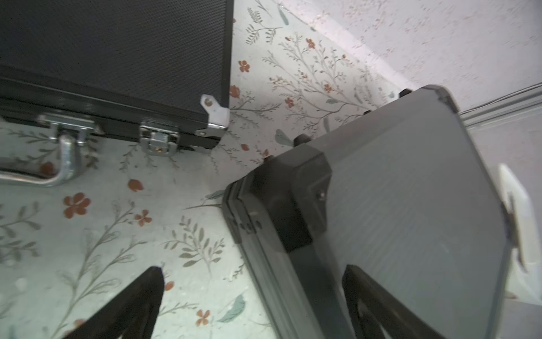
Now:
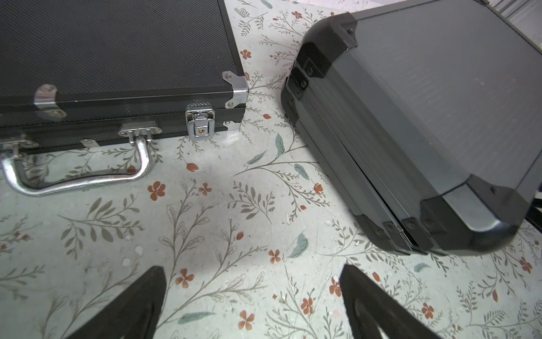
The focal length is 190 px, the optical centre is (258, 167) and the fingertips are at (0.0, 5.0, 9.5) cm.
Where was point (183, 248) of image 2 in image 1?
[88, 291]
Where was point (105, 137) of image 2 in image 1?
[19, 116]
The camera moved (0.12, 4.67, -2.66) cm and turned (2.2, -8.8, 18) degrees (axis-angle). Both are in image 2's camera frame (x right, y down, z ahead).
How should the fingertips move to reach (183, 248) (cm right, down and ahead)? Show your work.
Match in image 1: (88, 291)
Lens distortion: small
Without the rotation = (88, 291) rotated by (-2.2, 8.8, -18) degrees = (172, 328)
Shift in y = 328 - 248 = 80 px
Pixels from centre = 328 - 167 = 161 px
Depth = (focal length * move down - pixels from centre * move ahead) / shift = (190 * 4.67 - 161 * (-2.66)) / 80 = (887.3 - (-428.26)) / 80 = 1315.56 / 80 = 16.4 cm
Right of the camera ≈ -6.5 cm
Down from the camera ≈ 6.5 cm
From the fingertips = (right, down, depth) - fingertips = (-6.5, 6.5, 16.4) - (0.0, 5.0, 9.5) = (-6.5, 1.5, 6.9) cm
Is that point where the fingertips would close? no
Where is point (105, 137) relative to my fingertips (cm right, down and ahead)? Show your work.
Match in image 1: (19, 116)
Lens distortion: small
Without the rotation = (19, 116) rotated by (-2.2, 8.8, -18) degrees = (81, 191)
Shift in y = 191 - 137 = 54 px
Pixels from centre = 191 - 167 = 24 px
Depth = (focal length * move down - pixels from centre * move ahead) / shift = (190 * 4.67 - 24 * (-2.66)) / 54 = (887.3 - (-63.84)) / 54 = 951.14 / 54 = 17.6 cm
Right of the camera = (x - centre x) * depth / focal length = (105 - 258) * 17.6 / 190 = -14.2 cm
Down from the camera = (y - centre y) * depth / focal length = (137 - 167) * 17.6 / 190 = -2.8 cm
From the fingertips = (right, down, depth) - fingertips = (-14.2, -2.8, 17.6) - (0.0, 5.0, 9.5) = (-14.2, -7.8, 8.1) cm
Is that point where the fingertips would close? no
